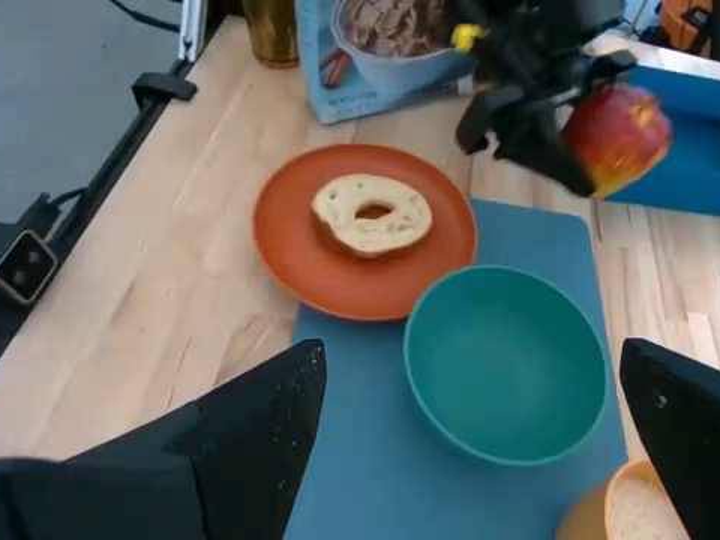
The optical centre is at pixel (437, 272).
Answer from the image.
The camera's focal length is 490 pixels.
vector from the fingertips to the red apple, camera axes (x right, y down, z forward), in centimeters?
(11.9, -11.6, 22.9)
